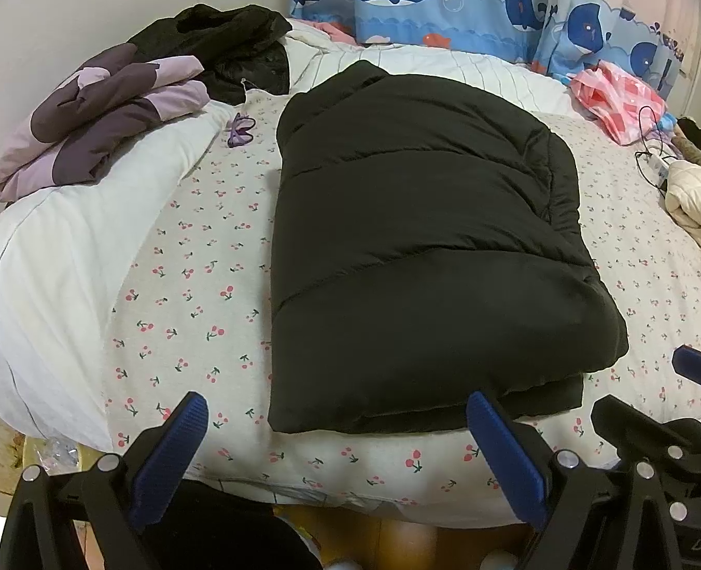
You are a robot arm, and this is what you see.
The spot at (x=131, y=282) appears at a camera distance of 27.9 cm.
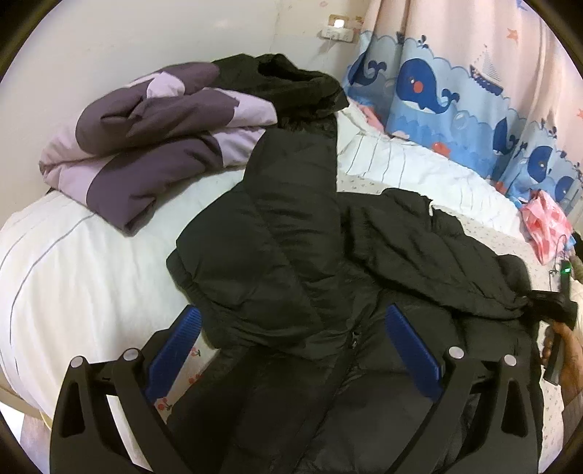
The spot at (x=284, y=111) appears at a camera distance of 49.3 cm.
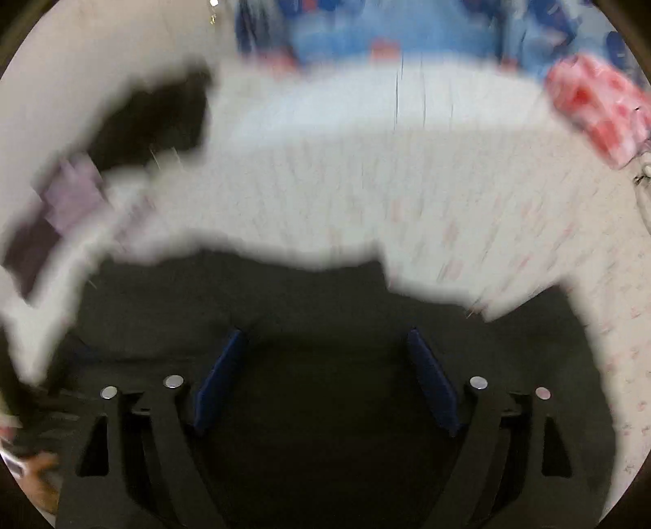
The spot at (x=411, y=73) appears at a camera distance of 43.2 cm.
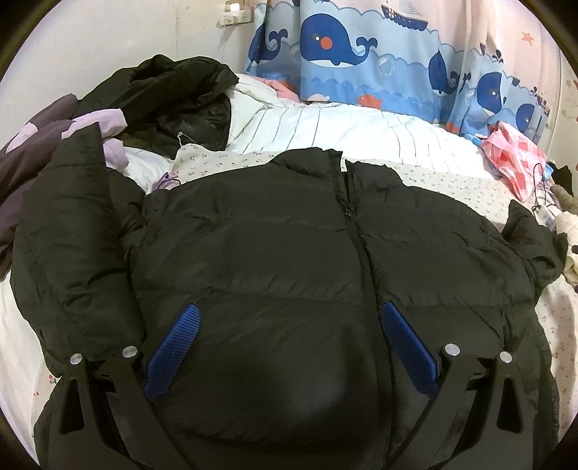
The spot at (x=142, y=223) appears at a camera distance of 25.6 cm.
